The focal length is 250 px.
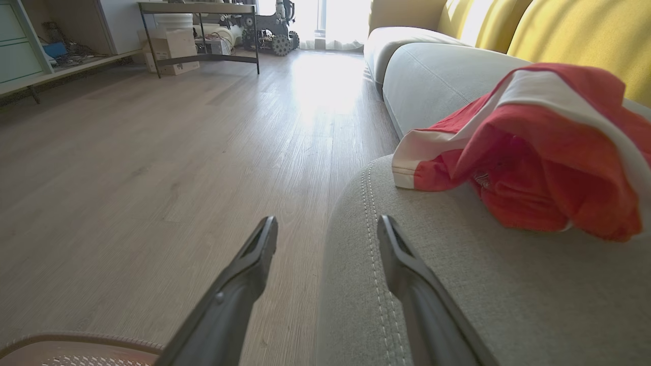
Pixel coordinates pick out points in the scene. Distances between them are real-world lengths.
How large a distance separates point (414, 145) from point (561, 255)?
13.4 cm

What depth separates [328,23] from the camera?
11.178 feet

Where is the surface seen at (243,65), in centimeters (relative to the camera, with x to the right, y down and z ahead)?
(-77.4, -113.1, 240.4)

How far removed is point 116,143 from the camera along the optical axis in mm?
1038

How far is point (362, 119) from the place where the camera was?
1364mm

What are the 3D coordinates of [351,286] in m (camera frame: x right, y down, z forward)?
(0.023, 0.086, 0.211)

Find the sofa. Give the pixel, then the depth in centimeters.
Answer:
[457, 284], 16.6 centimeters

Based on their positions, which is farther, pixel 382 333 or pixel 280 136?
pixel 280 136

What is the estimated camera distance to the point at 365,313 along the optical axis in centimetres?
18.3

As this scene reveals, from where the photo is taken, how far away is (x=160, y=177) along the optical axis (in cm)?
85.6

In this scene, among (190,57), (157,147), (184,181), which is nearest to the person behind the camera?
(184,181)

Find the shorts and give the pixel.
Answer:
[533, 153]

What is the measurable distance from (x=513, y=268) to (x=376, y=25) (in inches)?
111.24

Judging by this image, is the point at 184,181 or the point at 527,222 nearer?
the point at 527,222

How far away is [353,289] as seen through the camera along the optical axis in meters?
0.208

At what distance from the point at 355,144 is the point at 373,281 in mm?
959

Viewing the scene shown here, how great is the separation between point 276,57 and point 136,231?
2679 millimetres

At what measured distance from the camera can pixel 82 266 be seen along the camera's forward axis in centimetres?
55.7

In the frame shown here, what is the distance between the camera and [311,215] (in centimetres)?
72.6
